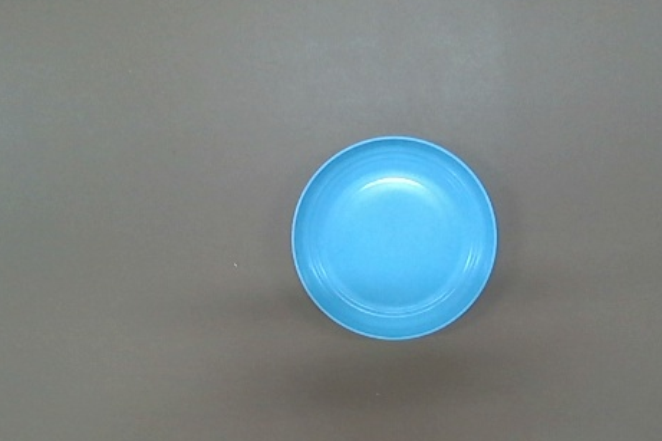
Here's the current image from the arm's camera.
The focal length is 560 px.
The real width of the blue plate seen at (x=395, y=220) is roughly 20 centimeters.
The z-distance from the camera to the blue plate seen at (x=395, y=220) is 55 centimeters.
